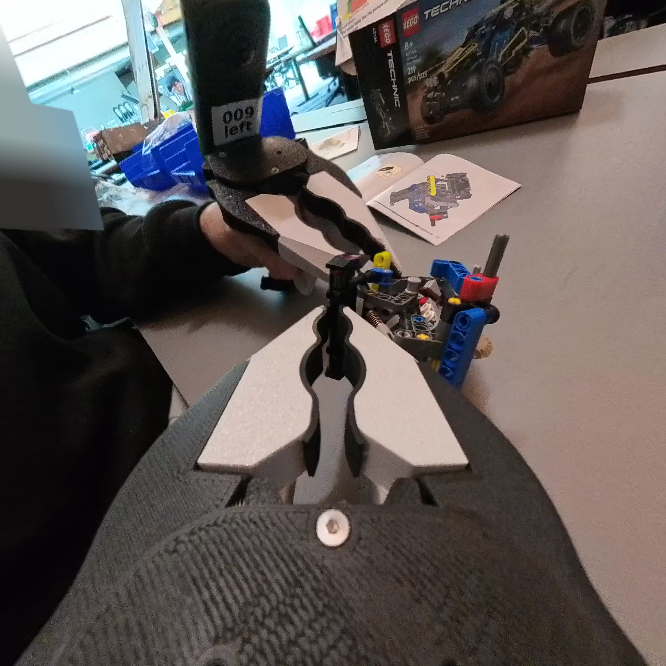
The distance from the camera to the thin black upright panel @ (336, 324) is 125 mm.
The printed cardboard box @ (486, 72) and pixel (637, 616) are 457 mm apart.
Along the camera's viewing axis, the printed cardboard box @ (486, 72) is 318 mm out.
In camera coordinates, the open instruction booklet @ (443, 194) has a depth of 285 mm.
